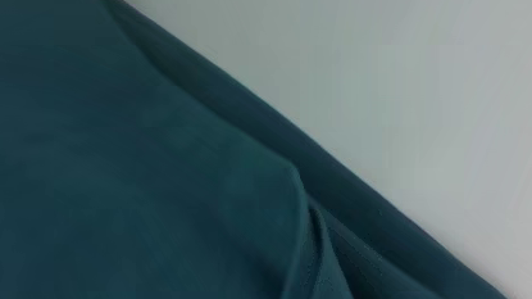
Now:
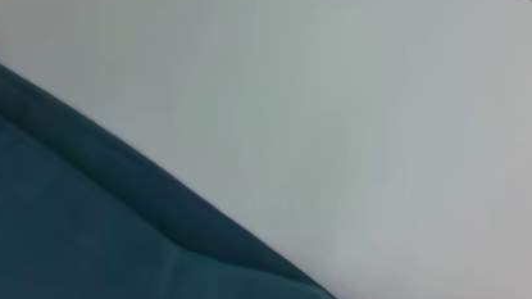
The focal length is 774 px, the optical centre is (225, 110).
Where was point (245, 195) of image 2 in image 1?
[434, 194]
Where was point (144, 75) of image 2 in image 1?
[342, 67]
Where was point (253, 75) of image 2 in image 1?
[447, 79]
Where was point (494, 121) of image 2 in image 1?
out of view
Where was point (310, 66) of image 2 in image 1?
[505, 76]
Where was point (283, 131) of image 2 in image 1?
[475, 137]
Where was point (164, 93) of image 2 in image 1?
[361, 87]
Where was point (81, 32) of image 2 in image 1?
[285, 21]
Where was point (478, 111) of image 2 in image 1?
out of view
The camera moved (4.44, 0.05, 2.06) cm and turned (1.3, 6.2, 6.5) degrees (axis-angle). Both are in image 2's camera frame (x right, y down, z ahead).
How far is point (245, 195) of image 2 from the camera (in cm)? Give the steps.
Match in image 1: (434, 194)
Lens distortion: small
With the camera's turn undone = (434, 194) rotated by (-1.3, -6.2, -6.5) degrees = (356, 191)
Shift in x = 356 − 245 = 111 px
Pixels from centre = 356 − 225 = 131 px
Depth = (focal length × move right − pixels from centre × move ahead) / shift = (774 × 4.44 − 131 × 2.06) / 111 = (3436.56 − 269.86) / 111 = 3166.7 / 111 = 28.5 cm
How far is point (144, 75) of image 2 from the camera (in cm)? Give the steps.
Match in image 1: (342, 67)
Lens distortion: small
With the camera's turn undone = (342, 67) rotated by (-1.3, -6.2, -6.5) degrees = (253, 77)
Shift in x = 253 − 144 = 109 px
Pixels from centre = 253 − 225 = 28 px
Depth = (focal length × move right − pixels from centre × move ahead) / shift = (774 × 4.44 − 28 × 2.06) / 109 = (3436.56 − 57.68) / 109 = 3378.88 / 109 = 31.0 cm
